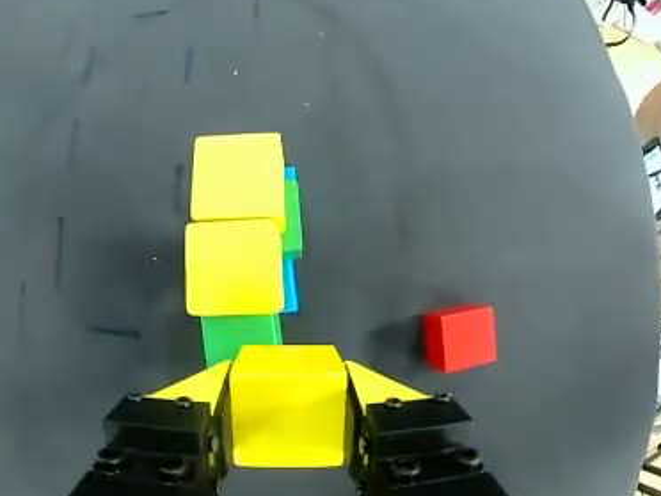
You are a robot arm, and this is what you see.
<question>If a tool must reach the yellow cube seen at (237,168) from the side facing the small red plastic cube seen at (457,333), is that left or right, from the camera's view?</question>
<answer>right</answer>
<question>If you swept your eyes up from the bottom edge of the picture, which of the yellow cube seen at (237,168) or the small red plastic cube seen at (457,333) would you come to first?</question>
<answer>the small red plastic cube</answer>
<question>Does a push to the left in the image carry the yellow cube seen at (237,168) away from or toward the small red plastic cube seen at (457,333)?</question>
<answer>away from</answer>
